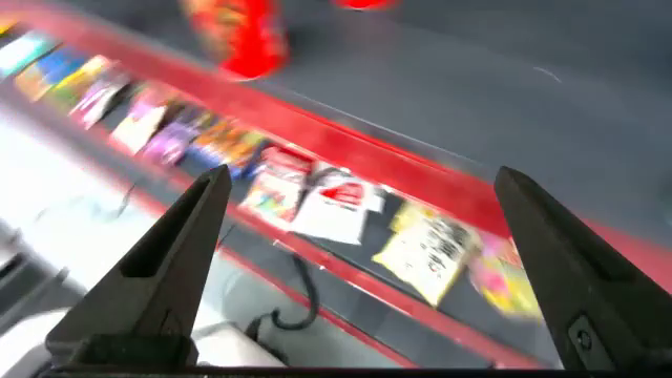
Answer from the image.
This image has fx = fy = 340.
Measured from the camera, pixel (21,45) is 104.2 centimetres away.
Measured from the camera, pixel (354,331) is 96.2 centimetres away.
Measured from the camera, pixel (208,61) is 34.5 centimetres away.
Measured from the camera, pixel (295,48) is 33.7 centimetres away.
Measured from the camera, pixel (652,21) is 31.7 centimetres away.
Measured from the camera, pixel (498,225) is 24.8 centimetres away.
